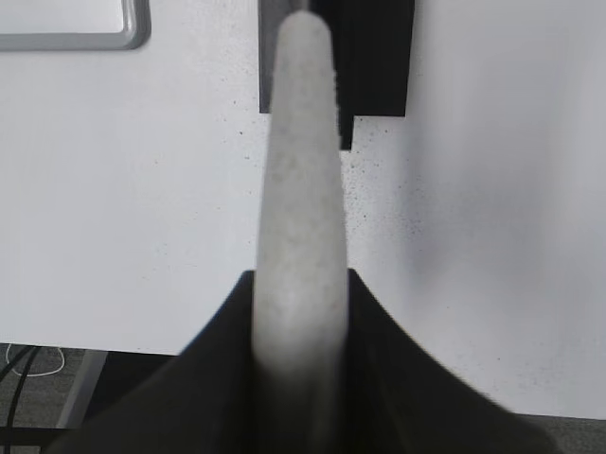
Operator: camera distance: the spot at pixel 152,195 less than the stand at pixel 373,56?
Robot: no
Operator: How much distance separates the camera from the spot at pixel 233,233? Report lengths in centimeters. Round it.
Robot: around 28 cm
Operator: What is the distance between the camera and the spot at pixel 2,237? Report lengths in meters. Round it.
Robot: around 0.30 m
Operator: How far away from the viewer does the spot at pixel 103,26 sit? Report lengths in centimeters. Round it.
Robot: around 25 cm
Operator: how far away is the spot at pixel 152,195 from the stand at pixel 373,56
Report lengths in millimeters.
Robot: around 151 mm
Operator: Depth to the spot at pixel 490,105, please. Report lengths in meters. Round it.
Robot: around 0.25 m
